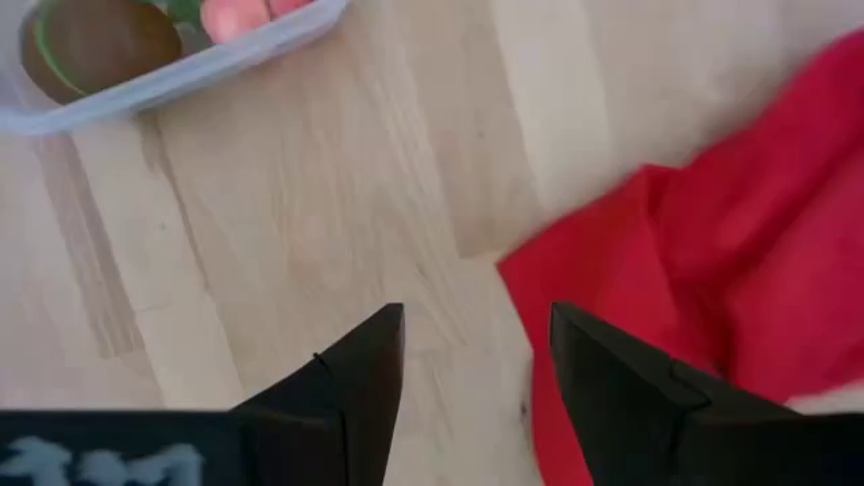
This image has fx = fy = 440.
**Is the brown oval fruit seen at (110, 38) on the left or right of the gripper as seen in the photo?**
Left

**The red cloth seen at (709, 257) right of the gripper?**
Yep

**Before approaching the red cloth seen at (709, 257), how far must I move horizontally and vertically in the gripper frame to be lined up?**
Right: 12.2 centimetres; down: 2.3 centimetres

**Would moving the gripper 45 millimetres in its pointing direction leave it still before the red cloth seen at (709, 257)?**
Yep

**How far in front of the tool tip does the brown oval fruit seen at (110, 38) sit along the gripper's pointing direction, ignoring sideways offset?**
10.4 centimetres

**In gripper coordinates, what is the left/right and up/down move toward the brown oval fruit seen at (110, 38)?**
Left: 14.6 centimetres; up: 7.3 centimetres

